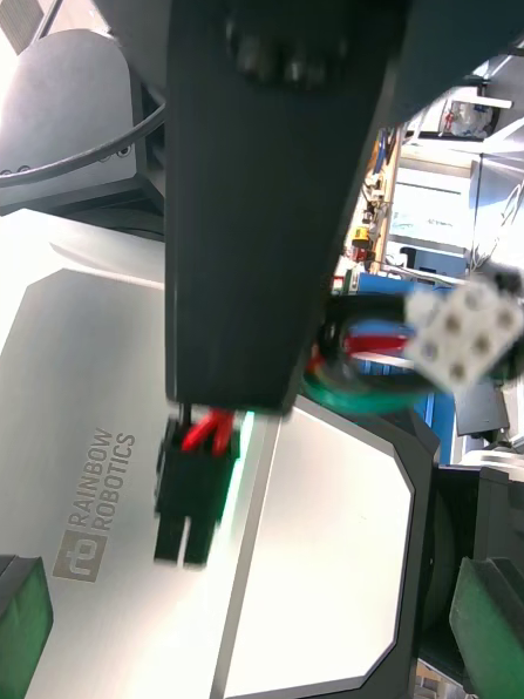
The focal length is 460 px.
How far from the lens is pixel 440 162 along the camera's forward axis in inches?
130.87

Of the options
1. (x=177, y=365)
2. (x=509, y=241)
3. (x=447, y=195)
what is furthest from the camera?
(x=447, y=195)

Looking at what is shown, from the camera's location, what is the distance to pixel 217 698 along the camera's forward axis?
0.186m

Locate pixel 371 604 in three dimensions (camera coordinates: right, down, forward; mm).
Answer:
(54, 126, 226)

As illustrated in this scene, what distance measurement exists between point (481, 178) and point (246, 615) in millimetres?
3418

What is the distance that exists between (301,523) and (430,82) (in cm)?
19.2

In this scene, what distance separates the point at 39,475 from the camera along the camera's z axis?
0.172m

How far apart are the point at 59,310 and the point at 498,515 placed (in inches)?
11.40

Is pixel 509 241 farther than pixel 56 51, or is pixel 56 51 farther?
pixel 509 241

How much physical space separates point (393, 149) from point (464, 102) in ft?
1.934

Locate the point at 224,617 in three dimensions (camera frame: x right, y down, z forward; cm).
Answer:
(-1.5, 11.0, 18.8)

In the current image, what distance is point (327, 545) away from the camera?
222 mm

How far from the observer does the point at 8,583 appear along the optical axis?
89 millimetres

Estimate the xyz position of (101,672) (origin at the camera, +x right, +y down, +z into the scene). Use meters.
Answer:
(-0.060, 0.120, 0.169)

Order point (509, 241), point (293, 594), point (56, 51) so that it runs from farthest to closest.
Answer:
point (509, 241) > point (56, 51) > point (293, 594)

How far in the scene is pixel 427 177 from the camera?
11.077ft

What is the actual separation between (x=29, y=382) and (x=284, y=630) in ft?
0.504

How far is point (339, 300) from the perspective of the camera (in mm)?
72

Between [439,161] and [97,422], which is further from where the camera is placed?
[439,161]

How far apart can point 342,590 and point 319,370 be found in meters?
0.186

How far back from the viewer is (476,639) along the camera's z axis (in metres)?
0.089

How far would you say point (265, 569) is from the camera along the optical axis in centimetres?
20.7

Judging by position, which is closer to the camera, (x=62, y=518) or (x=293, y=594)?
(x=62, y=518)
